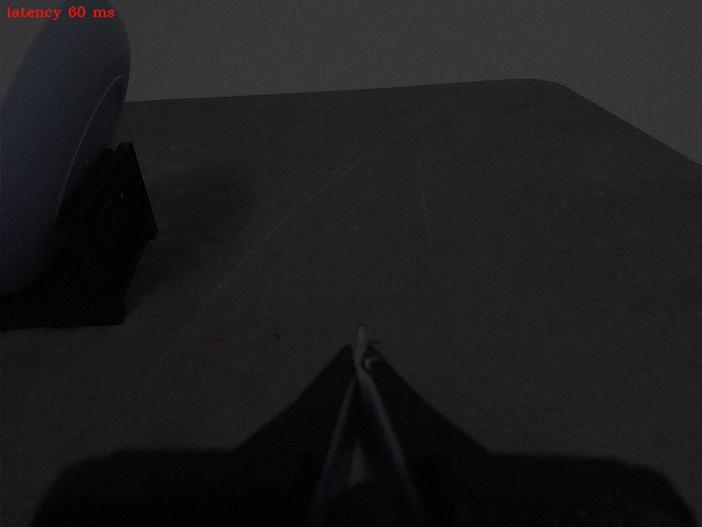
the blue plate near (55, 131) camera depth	242 millimetres.
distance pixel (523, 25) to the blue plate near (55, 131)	648 millimetres.
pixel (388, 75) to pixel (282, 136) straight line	232 millimetres.
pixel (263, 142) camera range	574 millimetres.
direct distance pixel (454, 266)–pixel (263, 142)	312 millimetres.
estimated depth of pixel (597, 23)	692 millimetres.
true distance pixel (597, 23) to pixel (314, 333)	647 millimetres.
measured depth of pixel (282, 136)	587 millimetres.
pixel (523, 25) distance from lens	696 millimetres.
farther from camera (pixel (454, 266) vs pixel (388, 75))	Pixel (388, 75).
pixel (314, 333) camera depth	308 millimetres.
